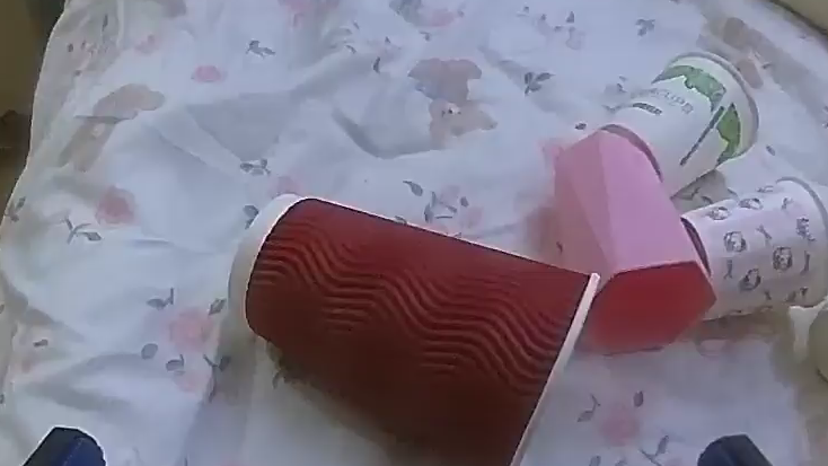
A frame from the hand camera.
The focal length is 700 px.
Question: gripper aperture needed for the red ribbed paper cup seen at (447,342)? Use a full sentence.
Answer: The physical width of the red ribbed paper cup seen at (447,342) comes out to 76 mm.

